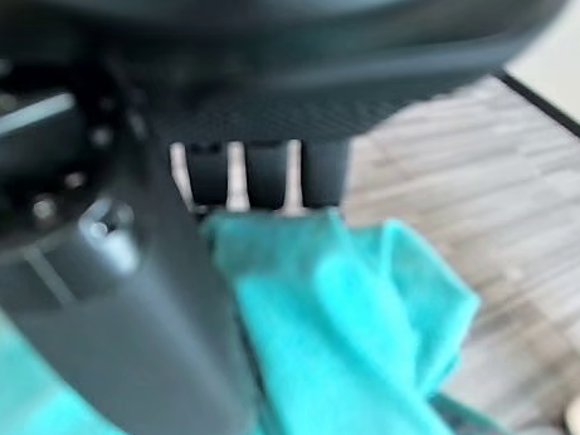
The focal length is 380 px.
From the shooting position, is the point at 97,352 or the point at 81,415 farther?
the point at 81,415

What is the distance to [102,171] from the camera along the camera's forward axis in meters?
0.056

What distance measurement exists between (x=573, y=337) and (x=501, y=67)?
3.281 ft

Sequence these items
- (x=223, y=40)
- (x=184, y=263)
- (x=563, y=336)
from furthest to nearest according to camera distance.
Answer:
1. (x=563, y=336)
2. (x=184, y=263)
3. (x=223, y=40)

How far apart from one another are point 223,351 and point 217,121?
0.174 feet

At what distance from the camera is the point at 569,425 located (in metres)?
0.719

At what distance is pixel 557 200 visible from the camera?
1.105 metres

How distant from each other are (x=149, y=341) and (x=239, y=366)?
0.032 metres

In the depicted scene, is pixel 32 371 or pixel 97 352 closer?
pixel 97 352

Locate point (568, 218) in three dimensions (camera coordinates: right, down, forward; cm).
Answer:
(74.1, 0.1, 107.0)

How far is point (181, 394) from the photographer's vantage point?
0.272 feet

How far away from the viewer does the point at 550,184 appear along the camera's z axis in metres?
1.144

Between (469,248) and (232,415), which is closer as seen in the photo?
(232,415)

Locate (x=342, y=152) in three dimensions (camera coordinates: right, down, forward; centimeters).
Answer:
(2.0, -2.5, 14.6)

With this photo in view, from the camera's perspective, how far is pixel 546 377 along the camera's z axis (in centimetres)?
77.7

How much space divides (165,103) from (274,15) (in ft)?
0.078

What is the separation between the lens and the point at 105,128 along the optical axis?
0.186 feet

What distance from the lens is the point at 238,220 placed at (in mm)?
141

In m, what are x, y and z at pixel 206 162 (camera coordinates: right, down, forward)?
(-0.034, -0.023, 0.154)

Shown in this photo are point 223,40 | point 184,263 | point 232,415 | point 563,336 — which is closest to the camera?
point 223,40

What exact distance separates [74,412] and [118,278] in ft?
0.201

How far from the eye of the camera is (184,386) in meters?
0.082

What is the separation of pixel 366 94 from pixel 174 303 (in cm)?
5.1
